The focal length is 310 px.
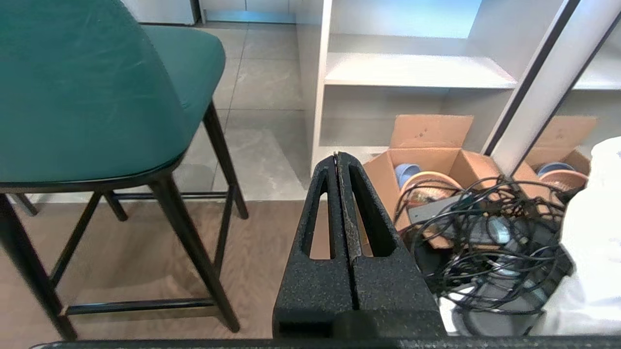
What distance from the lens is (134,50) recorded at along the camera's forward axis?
30.4 centimetres

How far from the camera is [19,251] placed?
553 mm

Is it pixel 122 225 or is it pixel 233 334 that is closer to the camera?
pixel 233 334

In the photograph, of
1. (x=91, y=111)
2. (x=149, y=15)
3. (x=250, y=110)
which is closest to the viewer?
(x=91, y=111)

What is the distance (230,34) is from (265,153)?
51.67 inches

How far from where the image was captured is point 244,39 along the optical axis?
2.106 metres

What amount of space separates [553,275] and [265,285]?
2.176ft

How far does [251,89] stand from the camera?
1.643 m

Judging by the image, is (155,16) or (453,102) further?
(155,16)

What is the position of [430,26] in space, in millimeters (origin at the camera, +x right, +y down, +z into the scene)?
(395, -506, 1054)

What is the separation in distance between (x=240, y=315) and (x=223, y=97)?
1.105 metres

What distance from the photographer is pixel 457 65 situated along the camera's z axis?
0.920m

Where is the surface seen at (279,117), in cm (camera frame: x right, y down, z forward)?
(-15.8, -27.7, 147.7)

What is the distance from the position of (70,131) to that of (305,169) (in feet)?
3.044

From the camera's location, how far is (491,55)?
3.150ft

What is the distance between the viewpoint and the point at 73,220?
0.995 m

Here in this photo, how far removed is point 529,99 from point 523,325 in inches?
24.47

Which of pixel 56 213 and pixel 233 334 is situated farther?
pixel 56 213

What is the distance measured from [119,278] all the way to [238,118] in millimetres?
832

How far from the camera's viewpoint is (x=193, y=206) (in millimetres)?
1066

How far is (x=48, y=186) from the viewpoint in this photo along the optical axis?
391mm

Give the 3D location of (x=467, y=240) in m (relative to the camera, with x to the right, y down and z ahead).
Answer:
(0.307, 0.127, 0.620)

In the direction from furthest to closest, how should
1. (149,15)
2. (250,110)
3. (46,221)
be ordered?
(149,15) > (250,110) > (46,221)
